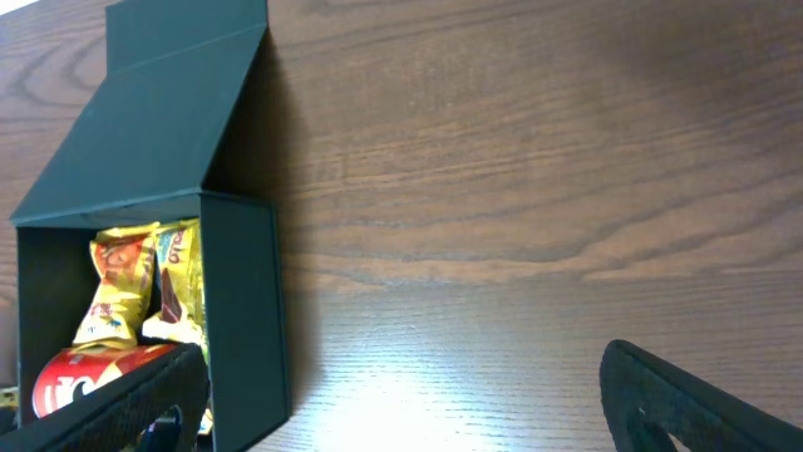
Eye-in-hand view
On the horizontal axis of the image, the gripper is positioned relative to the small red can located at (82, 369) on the right.
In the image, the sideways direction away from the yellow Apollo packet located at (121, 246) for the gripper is right.
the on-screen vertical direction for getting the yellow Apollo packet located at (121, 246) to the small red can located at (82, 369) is down
